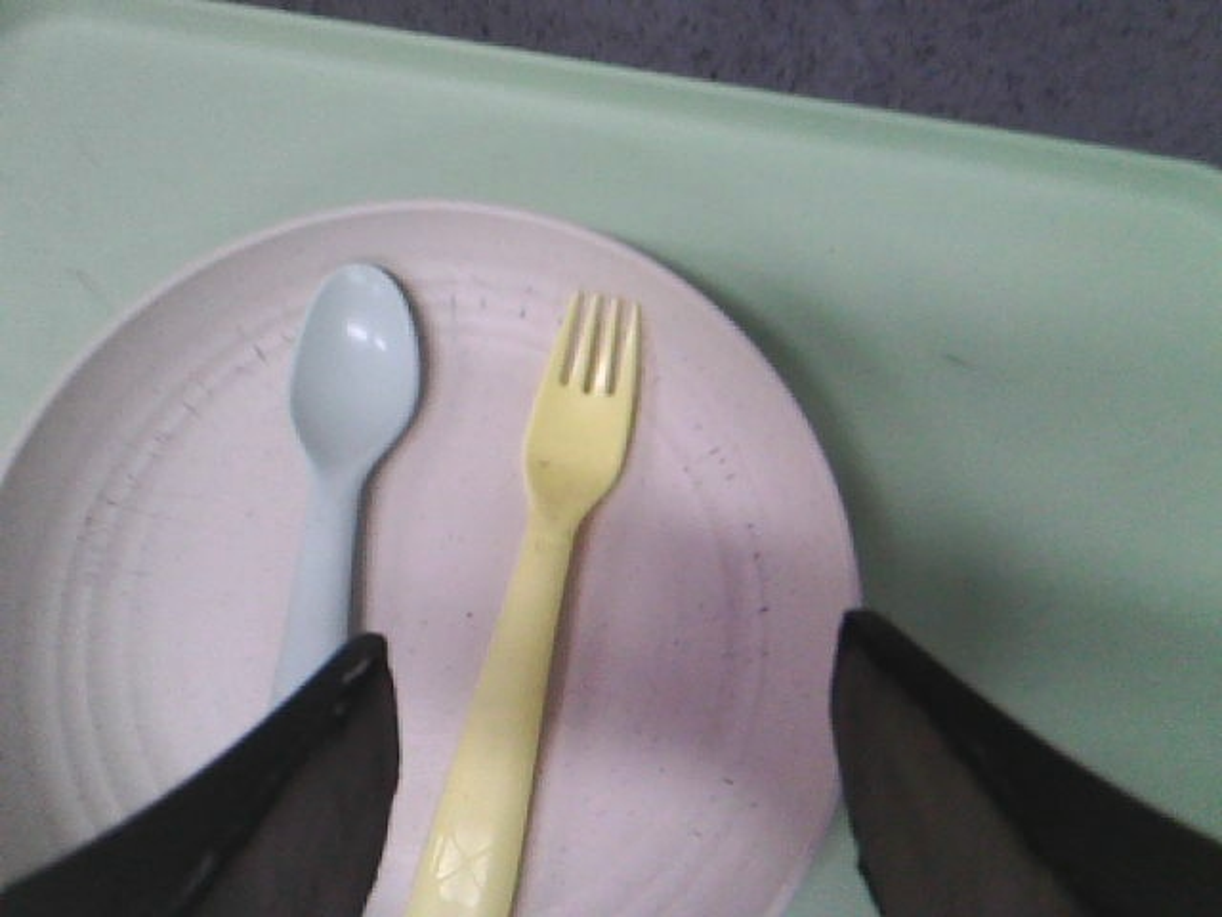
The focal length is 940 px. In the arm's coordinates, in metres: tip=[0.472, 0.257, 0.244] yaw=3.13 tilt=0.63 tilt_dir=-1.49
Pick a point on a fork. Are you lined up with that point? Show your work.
Fork: at (579, 430)
Spot straight below the gripper: (660, 696)
Gap right in the picture ~ -0.018 m
Gap up in the picture ~ 0.066 m
Picture right, in the arm's axes = (cos(yaw), sin(yaw)) = (cos(3.13), sin(3.13)) = (-1.000, 0.012)
Picture up, in the arm's axes = (-sin(yaw), cos(yaw)) = (-0.012, -1.000)
Move = gap right * picture right + gap up * picture up = -0.018 * (-1.000, 0.012) + 0.066 * (-0.012, -1.000) = (0.017, -0.066) m
New position = tip + move = (0.472, 0.257) + (0.017, -0.066) = (0.489, 0.191) m
Length of the move = sqrt(0.017**2 + (-0.066)**2) = 0.068 m
Lined up (within 0.02 m)? 0.068 >= 0.02, so no
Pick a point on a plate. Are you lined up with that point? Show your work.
Plate: at (155, 486)
Spot straight below the gripper: (660, 696)
Gap right in the picture ~ -0.128 m
Gap up in the picture ~ 0.055 m
Picture right, in the arm's axes = (cos(yaw), sin(yaw)) = (cos(3.13), sin(3.13)) = (-1.000, 0.012)
Picture up, in the arm's axes = (-sin(yaw), cos(yaw)) = (-0.012, -1.000)
Move = gap right * picture right + gap up * picture up = -0.128 * (-1.000, 0.012) + 0.055 * (-0.012, -1.000) = (0.127, -0.057) m
New position = tip + move = (0.472, 0.257) + (0.127, -0.057) = (0.599, 0.200) m
Length of the move = sqrt(0.127**2 + (-0.057)**2) = 0.139 m
Lined up (within 0.02 m)? 0.139 >= 0.02, so no
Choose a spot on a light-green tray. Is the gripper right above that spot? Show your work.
Light-green tray: at (986, 306)
Spot straight below the gripper: (660, 696)
Gap right in the picture ~ 0.089 m
Gap up in the picture ~ 0.097 m
Picture right, in the arm's axes = (cos(yaw), sin(yaw)) = (cos(3.13), sin(3.13)) = (-1.000, 0.012)
Picture up, in the arm's axes = (-sin(yaw), cos(yaw)) = (-0.012, -1.000)
Move = gap right * picture right + gap up * picture up = 0.089 * (-1.000, 0.012) + 0.097 * (-0.012, -1.000) = (-0.090, -0.096) m
New position = tip + move = (0.472, 0.257) + (-0.090, -0.096) = (0.382, 0.161) m
Length of the move = sqrt((-0.090)**2 + (-0.096)**2) = 0.132 m
Lined up (within 0.02 m)? 0.132 >= 0.02, so no
